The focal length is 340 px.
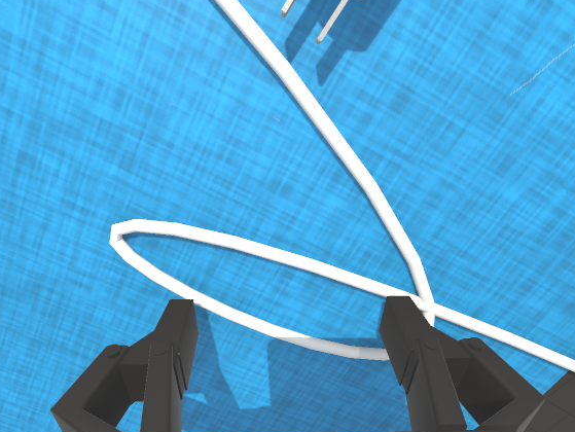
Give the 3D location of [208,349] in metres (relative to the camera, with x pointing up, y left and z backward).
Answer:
(-0.061, 0.037, -0.154)

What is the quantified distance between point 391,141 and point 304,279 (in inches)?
2.51

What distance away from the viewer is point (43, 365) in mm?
155

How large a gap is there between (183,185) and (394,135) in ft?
0.26

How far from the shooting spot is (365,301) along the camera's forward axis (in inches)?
5.83

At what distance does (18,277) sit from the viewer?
0.456ft

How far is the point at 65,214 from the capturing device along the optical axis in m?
0.13

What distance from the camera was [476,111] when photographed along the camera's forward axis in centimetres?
12.3

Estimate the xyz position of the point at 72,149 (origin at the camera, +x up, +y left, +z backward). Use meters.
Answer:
(0.024, 0.079, -0.122)

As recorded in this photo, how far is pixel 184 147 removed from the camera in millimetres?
124

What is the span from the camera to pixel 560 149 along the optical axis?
12.9cm

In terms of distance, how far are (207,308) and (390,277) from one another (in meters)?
0.08

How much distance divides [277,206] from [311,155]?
0.075 feet

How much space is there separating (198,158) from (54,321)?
0.10 m

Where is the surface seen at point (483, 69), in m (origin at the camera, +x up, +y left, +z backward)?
(0.049, -0.065, -0.119)

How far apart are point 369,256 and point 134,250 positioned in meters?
0.10

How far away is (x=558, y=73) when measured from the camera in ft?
0.39

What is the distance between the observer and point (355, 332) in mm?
154
